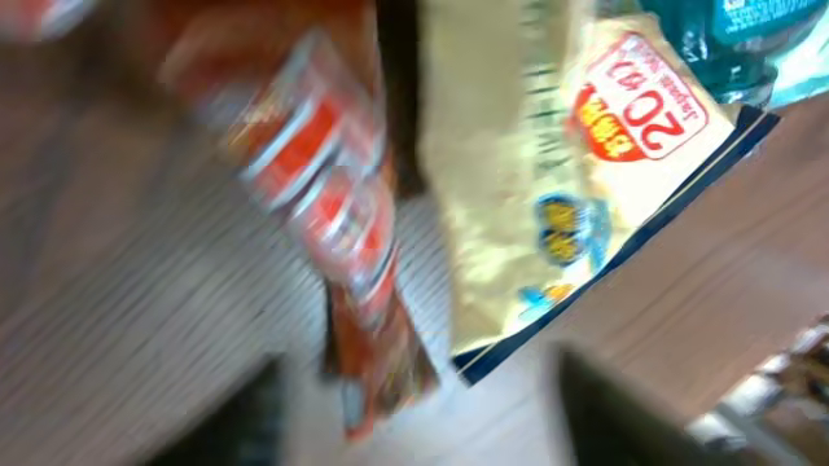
- Compute the left/right, up/down and forward/back components of the move to the yellow snack bag at [569, 168], in the hand frame.
1. 1 inch to the left, 2 inches down, 1 inch forward
2. 1 inch to the left, 2 inches up, 1 inch forward
3. 1 inch to the right, 2 inches down, 1 inch forward
4. 1 inch to the right, 2 inches up, 1 inch forward
- 4. 1 inch to the right, 2 inches up, 1 inch forward
